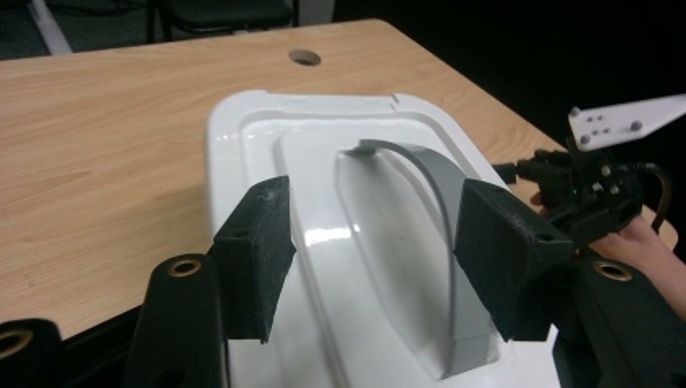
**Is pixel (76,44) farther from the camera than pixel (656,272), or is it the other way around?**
Pixel (76,44).

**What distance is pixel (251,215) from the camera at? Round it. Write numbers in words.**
Eight centimetres.

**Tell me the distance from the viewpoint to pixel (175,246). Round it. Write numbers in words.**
Twenty-eight centimetres.

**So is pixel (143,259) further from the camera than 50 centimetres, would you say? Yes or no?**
No.

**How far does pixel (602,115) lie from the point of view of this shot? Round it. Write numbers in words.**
Twenty-eight centimetres.

